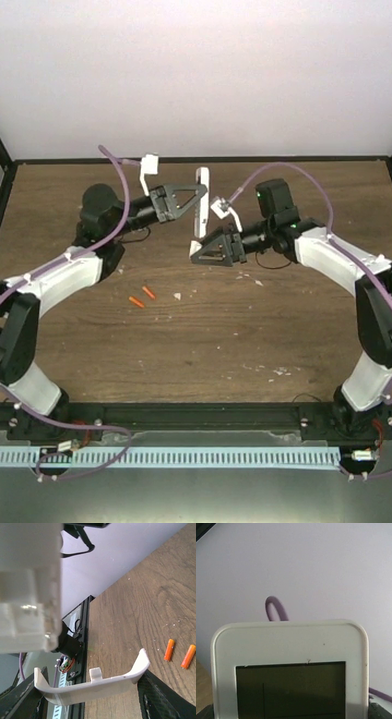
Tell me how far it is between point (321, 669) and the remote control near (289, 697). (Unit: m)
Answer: 0.015
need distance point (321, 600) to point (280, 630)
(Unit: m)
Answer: 0.618
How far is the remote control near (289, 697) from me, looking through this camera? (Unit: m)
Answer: 0.082
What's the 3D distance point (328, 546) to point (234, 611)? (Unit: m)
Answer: 0.330
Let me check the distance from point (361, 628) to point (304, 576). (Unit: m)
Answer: 0.621
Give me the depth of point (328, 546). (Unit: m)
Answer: 0.681
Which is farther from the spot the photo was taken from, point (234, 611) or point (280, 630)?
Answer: point (234, 611)
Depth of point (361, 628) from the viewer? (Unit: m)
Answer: 0.085
